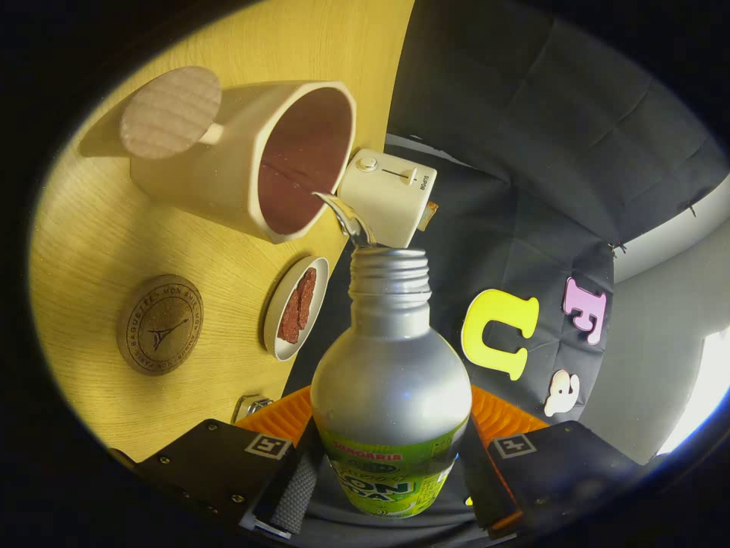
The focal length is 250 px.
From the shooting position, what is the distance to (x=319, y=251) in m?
0.442

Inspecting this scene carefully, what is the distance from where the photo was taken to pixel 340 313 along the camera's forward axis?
67.6cm

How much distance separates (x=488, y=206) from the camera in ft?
2.717

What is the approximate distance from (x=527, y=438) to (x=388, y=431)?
0.053 meters

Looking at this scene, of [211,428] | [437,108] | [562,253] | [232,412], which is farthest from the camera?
[562,253]

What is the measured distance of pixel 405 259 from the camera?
8.1 centimetres

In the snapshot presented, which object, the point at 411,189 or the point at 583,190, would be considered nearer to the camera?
the point at 411,189

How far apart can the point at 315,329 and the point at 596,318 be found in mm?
1224

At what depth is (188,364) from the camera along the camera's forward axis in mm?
168

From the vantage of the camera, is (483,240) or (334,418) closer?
(334,418)

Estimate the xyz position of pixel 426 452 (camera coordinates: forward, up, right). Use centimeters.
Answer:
(6.8, -7.6, 2.1)

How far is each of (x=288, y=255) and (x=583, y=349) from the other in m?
1.192

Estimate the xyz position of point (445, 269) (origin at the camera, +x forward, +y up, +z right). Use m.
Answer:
(0.741, 0.019, 0.249)

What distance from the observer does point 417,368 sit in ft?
0.249

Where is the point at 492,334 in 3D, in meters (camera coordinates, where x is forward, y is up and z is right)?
(0.691, -0.217, 0.398)

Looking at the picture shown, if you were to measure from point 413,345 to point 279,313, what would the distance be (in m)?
0.225

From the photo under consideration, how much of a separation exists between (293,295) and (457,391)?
282 mm

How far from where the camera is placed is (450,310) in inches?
27.62

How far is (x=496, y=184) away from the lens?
0.864 meters

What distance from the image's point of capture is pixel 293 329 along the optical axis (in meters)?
0.355

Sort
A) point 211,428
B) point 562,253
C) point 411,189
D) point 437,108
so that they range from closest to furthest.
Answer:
point 211,428
point 411,189
point 437,108
point 562,253

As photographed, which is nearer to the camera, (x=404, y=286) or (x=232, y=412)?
(x=404, y=286)

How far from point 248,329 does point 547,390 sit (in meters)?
1.002
